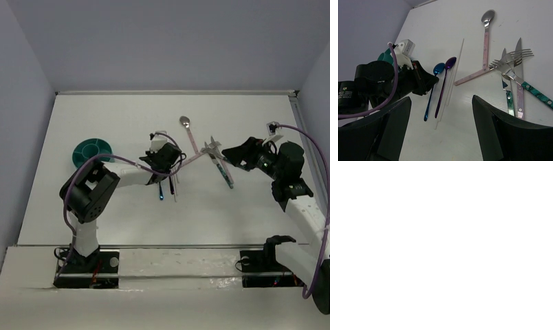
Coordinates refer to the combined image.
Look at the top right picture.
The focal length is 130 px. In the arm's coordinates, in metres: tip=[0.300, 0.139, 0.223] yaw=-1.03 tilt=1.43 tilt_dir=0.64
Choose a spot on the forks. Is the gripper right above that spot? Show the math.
Forks: at (513, 57)
Where the gripper would land: (500, 126)
Error right in the picture ≈ 0.068 m
Error up in the picture ≈ 0.143 m
Picture right, in the arm's axes = (cos(yaw), sin(yaw)) = (cos(-1.03), sin(-1.03)) = (0.515, -0.857)
Picture up, in the arm's axes = (-sin(yaw), cos(yaw)) = (0.857, 0.515)
Move = error right × picture right + error up × picture up = 0.068 × (0.515, -0.857) + 0.143 × (0.857, 0.515) = (0.158, 0.015) m
New position = tip + move = (0.300, 0.139) + (0.158, 0.015) = (0.458, 0.154) m
Length of the move = √(0.158² + 0.015²) = 0.159 m
Lined up (within 0.02 m)? 0.159 ≥ 0.02, so no
